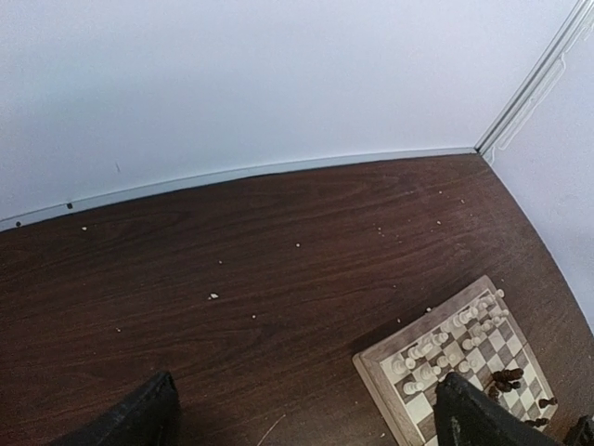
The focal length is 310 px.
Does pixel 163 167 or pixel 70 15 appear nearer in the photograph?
pixel 70 15

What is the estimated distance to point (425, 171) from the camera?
62.3 cm

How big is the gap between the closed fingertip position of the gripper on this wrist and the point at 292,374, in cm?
27.4

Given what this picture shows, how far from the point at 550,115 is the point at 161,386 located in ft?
2.946

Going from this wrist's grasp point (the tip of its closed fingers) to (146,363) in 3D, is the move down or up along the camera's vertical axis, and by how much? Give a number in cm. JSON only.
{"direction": "down", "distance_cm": 9.6}

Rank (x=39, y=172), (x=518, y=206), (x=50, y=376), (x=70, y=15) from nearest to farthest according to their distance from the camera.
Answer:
(x=70, y=15) < (x=50, y=376) < (x=39, y=172) < (x=518, y=206)

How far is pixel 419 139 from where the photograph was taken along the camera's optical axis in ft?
2.145

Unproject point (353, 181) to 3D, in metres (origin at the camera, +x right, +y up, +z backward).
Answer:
(0.084, 0.089, -0.543)

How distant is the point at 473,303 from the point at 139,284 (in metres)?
0.479

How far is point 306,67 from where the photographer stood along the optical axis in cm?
39.2

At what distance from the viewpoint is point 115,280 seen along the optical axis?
1.126 feet

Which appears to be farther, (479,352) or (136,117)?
(479,352)

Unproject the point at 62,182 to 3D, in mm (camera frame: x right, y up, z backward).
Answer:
(-352, 72, -357)

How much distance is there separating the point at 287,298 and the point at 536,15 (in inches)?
28.82

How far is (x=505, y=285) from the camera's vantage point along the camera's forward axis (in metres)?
0.506

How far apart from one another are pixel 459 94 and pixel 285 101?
1.291 ft

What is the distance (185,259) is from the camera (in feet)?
1.265

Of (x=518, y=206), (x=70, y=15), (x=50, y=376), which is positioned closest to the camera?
(x=70, y=15)

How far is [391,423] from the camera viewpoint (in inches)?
12.71

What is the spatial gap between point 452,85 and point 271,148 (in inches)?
15.16

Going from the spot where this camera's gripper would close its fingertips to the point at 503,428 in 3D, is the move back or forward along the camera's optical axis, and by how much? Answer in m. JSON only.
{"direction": "back", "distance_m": 0.037}

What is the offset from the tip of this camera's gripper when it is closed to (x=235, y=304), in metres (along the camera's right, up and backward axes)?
(-0.087, -0.035, -0.279)

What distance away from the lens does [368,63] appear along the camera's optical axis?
42.3 cm

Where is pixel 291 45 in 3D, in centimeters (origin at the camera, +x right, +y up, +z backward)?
(-1.7, 23.9, -35.5)

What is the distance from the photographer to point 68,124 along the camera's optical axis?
29.8cm

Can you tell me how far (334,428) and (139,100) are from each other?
0.459 meters

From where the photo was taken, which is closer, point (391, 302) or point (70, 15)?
point (70, 15)
